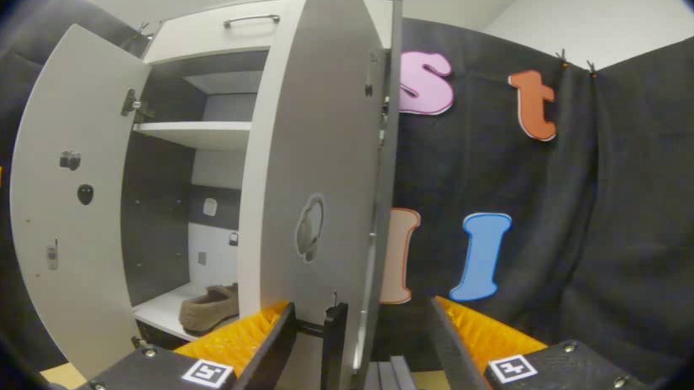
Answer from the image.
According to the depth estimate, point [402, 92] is 674 millimetres from the camera.
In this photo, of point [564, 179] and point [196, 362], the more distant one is point [564, 179].
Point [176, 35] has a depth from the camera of 382 millimetres.
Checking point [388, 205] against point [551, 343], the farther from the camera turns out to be point [551, 343].
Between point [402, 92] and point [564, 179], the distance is 588 millimetres.
